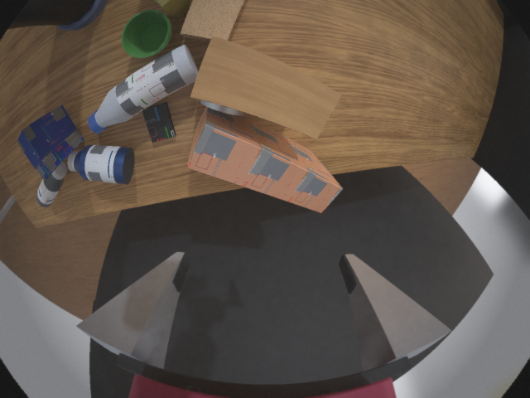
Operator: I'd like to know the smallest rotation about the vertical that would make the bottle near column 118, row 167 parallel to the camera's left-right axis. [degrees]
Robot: 19
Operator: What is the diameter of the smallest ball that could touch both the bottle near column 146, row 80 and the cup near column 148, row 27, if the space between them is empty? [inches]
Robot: 0.2
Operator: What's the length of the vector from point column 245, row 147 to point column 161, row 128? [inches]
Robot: 5.7
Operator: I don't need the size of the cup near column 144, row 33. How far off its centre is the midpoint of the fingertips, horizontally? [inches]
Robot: 6.5
